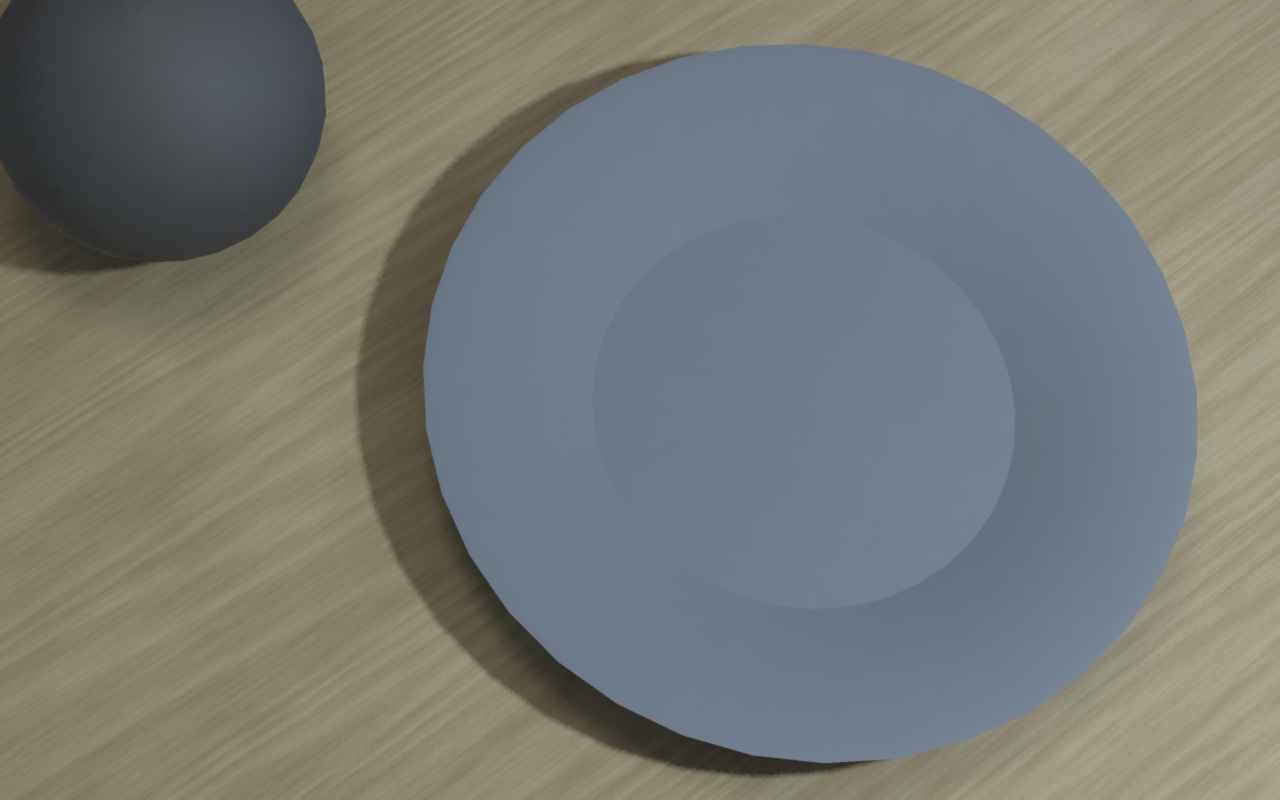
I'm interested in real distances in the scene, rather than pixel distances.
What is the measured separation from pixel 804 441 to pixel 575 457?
0.157 feet

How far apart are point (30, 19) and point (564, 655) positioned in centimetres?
15.7

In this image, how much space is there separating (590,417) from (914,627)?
0.08 metres

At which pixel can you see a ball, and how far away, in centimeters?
(158, 119), 41.6 centimeters

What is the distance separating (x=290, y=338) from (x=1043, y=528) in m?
0.16

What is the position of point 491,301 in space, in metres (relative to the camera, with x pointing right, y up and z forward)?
(-0.030, 0.020, 0.456)

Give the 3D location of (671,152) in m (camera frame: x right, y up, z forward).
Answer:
(0.007, 0.053, 0.475)

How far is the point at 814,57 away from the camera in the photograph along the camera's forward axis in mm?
481

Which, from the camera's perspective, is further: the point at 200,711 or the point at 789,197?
the point at 789,197

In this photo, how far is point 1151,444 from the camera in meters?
0.45

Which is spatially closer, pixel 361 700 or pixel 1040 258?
pixel 361 700

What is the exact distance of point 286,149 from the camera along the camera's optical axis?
43.4 cm

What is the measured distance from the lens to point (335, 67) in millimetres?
491

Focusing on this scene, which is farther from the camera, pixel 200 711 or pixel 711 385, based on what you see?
pixel 711 385

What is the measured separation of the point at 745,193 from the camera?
47.9cm

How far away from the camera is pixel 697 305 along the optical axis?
0.47 meters

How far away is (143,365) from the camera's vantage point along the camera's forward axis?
461mm

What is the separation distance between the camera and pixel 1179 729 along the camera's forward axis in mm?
447
